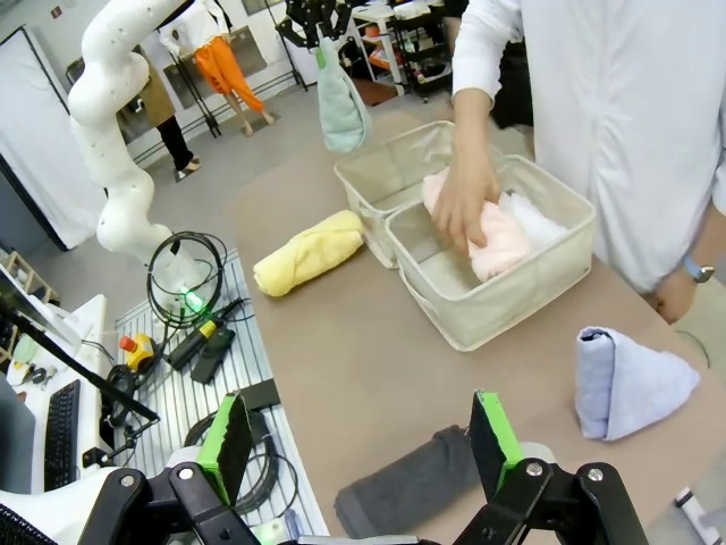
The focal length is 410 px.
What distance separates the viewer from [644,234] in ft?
1.86

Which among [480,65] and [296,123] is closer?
[480,65]

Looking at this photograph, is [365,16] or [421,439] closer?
[421,439]

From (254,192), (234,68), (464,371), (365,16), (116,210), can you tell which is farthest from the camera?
(234,68)

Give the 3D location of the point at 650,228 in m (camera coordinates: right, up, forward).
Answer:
(0.461, 0.085, 0.551)

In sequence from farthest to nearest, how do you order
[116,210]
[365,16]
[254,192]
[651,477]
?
[365,16] > [254,192] > [116,210] > [651,477]

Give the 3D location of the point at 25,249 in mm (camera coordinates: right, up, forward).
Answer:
(-3722, 353, 3456)

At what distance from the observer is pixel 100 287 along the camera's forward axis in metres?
2.78

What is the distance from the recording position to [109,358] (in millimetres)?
1037

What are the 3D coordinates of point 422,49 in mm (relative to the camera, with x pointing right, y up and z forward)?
(452, 1786, 2829)

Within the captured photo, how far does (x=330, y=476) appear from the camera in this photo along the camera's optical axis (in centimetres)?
55.0

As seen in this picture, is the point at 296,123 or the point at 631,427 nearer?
the point at 631,427

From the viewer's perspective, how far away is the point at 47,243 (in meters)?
3.79

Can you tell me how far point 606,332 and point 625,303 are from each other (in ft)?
0.87

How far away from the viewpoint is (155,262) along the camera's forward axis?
94.0cm

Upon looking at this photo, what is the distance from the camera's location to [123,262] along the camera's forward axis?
2891 mm

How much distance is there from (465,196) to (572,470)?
40.6 centimetres

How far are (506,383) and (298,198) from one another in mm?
693

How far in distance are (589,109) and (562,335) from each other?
361 mm

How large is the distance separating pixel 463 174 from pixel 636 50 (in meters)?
0.32

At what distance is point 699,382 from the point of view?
1.480ft

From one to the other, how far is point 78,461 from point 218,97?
3916 mm

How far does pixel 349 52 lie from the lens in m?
3.46
